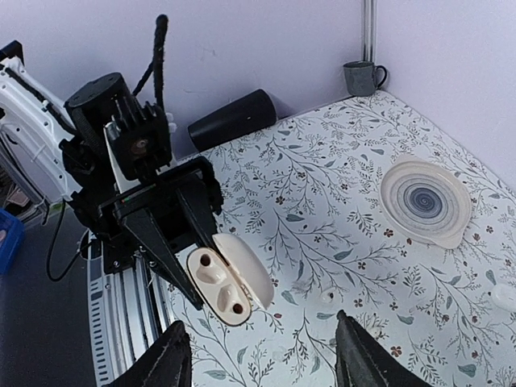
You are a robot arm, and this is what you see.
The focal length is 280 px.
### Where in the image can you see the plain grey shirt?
no plain grey shirt visible

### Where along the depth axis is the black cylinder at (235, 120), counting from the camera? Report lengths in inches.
25.0

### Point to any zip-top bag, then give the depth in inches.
can't see any zip-top bag

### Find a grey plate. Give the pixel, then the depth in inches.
(425, 201), 17.5 inches

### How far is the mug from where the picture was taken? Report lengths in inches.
26.8

